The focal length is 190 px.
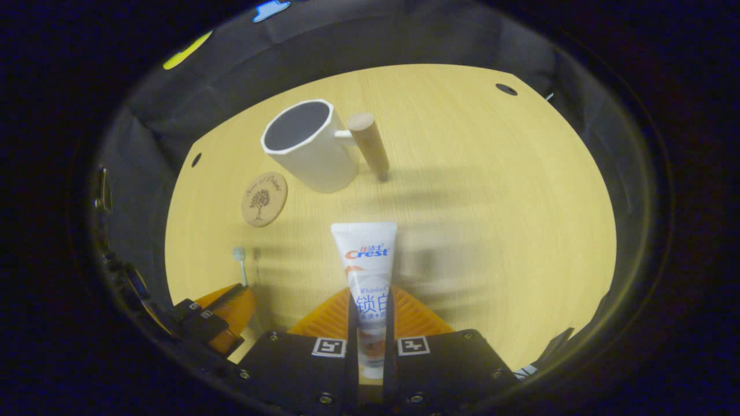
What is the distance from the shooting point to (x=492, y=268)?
0.551ft

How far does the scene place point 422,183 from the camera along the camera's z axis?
0.216 metres

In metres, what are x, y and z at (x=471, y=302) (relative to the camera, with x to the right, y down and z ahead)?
(0.112, 0.114, 0.162)

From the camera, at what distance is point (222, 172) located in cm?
29.5

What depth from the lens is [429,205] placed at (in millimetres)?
206

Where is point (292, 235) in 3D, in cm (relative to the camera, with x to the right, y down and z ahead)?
(-10.3, 3.4, 22.5)

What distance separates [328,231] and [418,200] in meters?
0.116

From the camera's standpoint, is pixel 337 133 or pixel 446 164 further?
pixel 446 164

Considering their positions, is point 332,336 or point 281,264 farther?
point 281,264

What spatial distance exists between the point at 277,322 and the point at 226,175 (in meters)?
0.323

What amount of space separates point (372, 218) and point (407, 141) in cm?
13.3

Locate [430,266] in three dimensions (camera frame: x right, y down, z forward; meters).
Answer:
(0.064, 0.065, 0.185)

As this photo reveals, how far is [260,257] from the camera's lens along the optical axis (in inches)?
8.78

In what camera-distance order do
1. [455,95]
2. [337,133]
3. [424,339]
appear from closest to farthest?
[424,339] < [337,133] < [455,95]

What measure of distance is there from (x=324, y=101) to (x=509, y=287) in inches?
12.03

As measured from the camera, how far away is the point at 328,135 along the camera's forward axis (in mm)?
145

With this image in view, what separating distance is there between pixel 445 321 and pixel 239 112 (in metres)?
0.771

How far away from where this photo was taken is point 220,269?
0.744 ft

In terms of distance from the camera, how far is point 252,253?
227 mm

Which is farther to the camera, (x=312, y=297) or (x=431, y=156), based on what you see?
(x=431, y=156)

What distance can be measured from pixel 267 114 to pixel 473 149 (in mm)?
439

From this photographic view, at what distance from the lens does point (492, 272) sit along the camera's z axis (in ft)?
0.548

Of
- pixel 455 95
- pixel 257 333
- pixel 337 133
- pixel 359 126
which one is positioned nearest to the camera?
pixel 359 126
